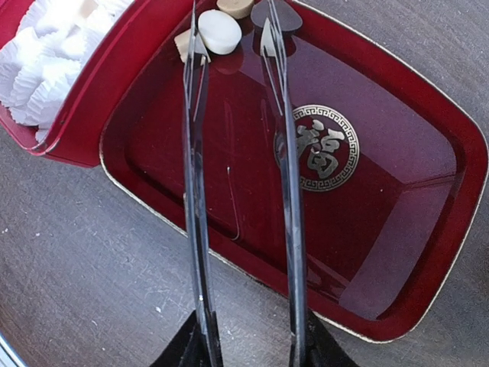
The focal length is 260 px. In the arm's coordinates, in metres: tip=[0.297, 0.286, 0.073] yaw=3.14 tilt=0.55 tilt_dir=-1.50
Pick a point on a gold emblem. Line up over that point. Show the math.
Gold emblem: at (328, 147)
Spot straight below the gripper: (256, 282)
Gap right in the image ≈ 0.047 m
Gap up in the image ≈ 0.083 m
Image right, in the arm's axes = (cos(yaw), sin(yaw)) = (cos(3.14), sin(3.14)) = (-1.000, 0.002)
Image up, in the arm's axes = (-sin(yaw), cos(yaw)) = (-0.002, -1.000)
Move = gap right · image right + gap up · image up = 0.047 · (-1.000, 0.002) + 0.083 · (-0.002, -1.000) = (-0.047, -0.083) m
Goal = tip + move = (0.297, 0.286) + (-0.047, -0.083) = (0.250, 0.203) m
Length of the move = √((-0.047)² + (-0.083)²) = 0.095 m
Lined up to begin with (within 0.02 m)? 0.095 ≥ 0.02, so no
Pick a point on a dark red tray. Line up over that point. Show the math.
Dark red tray: at (390, 217)
Spot straight below the gripper: (256, 282)
Gap right in the image ≈ 0.088 m
Gap up in the image ≈ 0.037 m
Image right, in the arm's axes = (cos(yaw), sin(yaw)) = (cos(3.14), sin(3.14)) = (-1.000, 0.002)
Image up, in the arm's axes = (-sin(yaw), cos(yaw)) = (-0.002, -1.000)
Move = gap right · image right + gap up · image up = 0.088 · (-1.000, 0.002) + 0.037 · (-0.002, -1.000) = (-0.088, -0.037) m
Goal = tip + move = (0.297, 0.286) + (-0.088, -0.037) = (0.209, 0.249) m
Length of the move = √((-0.088)² + (-0.037)²) = 0.095 m
Lined up to begin with (within 0.02 m)? 0.095 ≥ 0.02, so no
